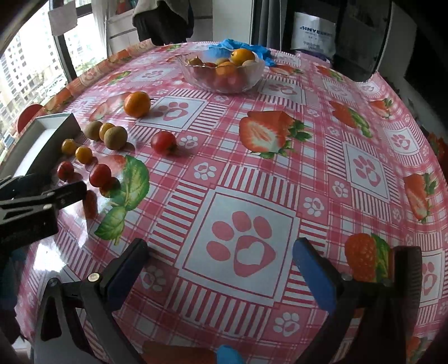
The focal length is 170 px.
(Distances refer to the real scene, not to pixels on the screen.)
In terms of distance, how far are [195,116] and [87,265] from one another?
0.609 ft

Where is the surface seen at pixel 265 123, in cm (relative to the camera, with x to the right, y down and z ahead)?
(5.1, -7.6, 17.6)

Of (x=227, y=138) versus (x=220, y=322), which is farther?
(x=227, y=138)

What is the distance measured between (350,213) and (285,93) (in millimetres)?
196

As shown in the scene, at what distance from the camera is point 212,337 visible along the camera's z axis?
80 mm

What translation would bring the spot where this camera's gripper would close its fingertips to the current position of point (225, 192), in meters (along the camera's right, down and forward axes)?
(0.003, -0.035, 0.003)

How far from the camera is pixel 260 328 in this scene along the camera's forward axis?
0.082m

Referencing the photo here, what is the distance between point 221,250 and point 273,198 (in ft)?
0.185

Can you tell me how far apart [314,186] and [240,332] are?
0.129 m

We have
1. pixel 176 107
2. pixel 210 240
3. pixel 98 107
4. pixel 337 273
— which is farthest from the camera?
pixel 98 107

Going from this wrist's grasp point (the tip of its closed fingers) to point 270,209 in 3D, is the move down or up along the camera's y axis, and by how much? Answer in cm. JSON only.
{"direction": "up", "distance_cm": 2.3}

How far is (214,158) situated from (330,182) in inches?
4.40

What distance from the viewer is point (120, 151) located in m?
0.158

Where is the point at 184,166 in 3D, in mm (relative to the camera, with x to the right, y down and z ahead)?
(-31, -21, 146)

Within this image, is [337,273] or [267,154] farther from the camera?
[267,154]

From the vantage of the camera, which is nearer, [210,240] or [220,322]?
[220,322]

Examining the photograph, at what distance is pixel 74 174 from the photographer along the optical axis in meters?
0.145

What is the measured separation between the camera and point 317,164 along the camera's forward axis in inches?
5.81

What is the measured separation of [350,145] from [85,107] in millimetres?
447

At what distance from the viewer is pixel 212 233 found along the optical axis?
0.380ft

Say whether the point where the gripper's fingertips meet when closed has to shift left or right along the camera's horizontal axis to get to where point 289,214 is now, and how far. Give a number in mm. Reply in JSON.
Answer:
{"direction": "right", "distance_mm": 52}

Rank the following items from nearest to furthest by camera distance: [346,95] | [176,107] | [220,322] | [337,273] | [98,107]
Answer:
[337,273] → [220,322] → [176,107] → [98,107] → [346,95]

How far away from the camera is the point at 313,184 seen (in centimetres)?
13.7

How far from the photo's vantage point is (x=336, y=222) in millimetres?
118

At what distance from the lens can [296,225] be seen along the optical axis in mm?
118

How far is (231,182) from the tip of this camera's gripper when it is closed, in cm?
4.5

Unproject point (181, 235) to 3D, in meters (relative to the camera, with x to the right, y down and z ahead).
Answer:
(-0.027, 0.031, 0.115)
